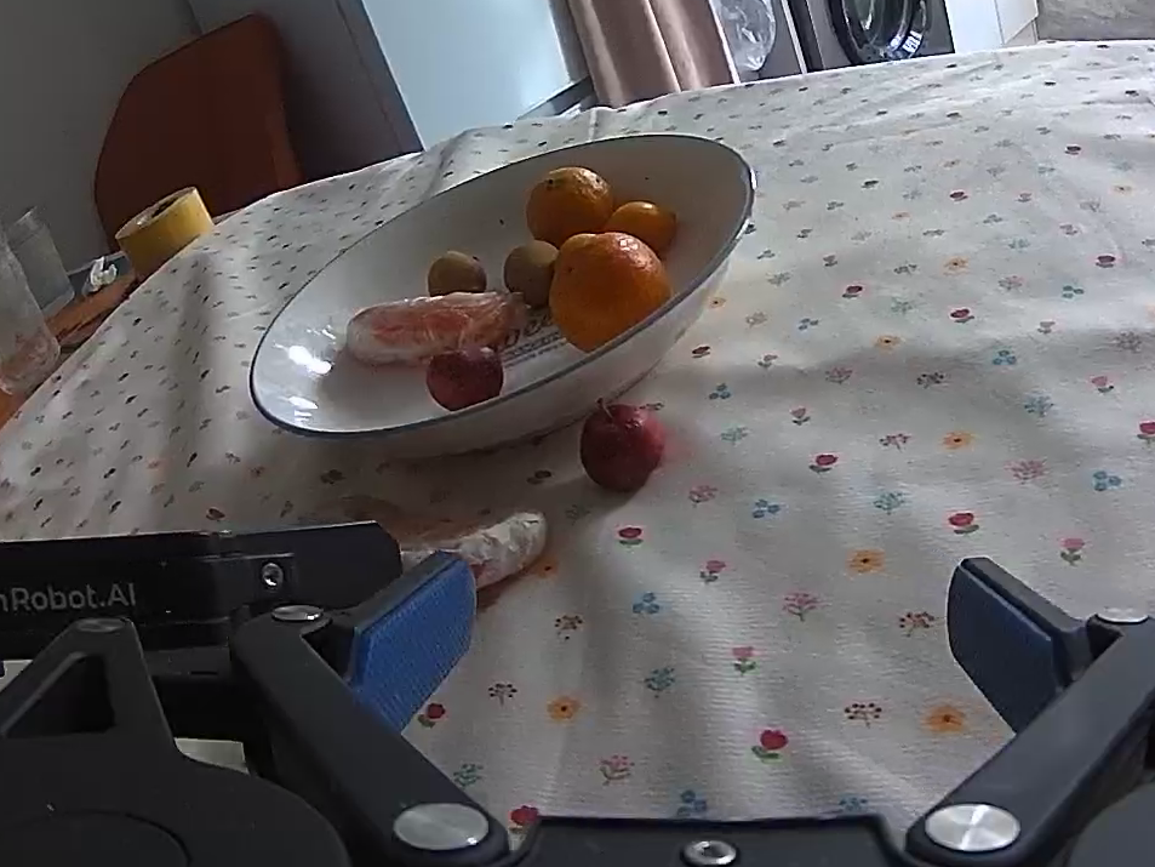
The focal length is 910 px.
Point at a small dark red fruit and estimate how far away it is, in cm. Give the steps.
Position in the image: (463, 378)
Opposite edges: (427, 388), (502, 367)
Size in pixels = √((502 − 427)² + (388 − 367)²) = 78 px
Real size ≈ 2.7 cm
Depth = focal length × real size / size in pixels = 910 × 2.7 / 78 = 31.5 cm
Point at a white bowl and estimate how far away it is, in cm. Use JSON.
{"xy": [308, 384], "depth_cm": 32.8}
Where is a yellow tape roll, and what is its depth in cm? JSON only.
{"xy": [167, 226], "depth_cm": 60.5}
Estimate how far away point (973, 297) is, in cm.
28.2
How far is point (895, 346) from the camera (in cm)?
27.4
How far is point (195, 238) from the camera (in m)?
0.617
